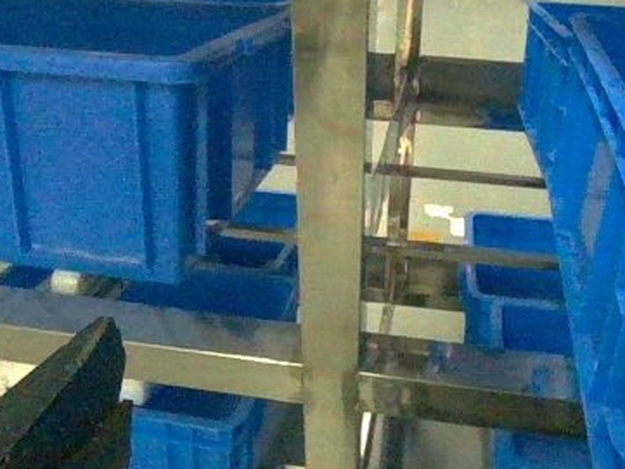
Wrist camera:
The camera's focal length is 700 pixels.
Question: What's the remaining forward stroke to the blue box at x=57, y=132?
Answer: 0.355 m

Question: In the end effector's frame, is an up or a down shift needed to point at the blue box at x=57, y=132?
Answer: down

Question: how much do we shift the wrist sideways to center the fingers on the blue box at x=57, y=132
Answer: left by 0.211 m

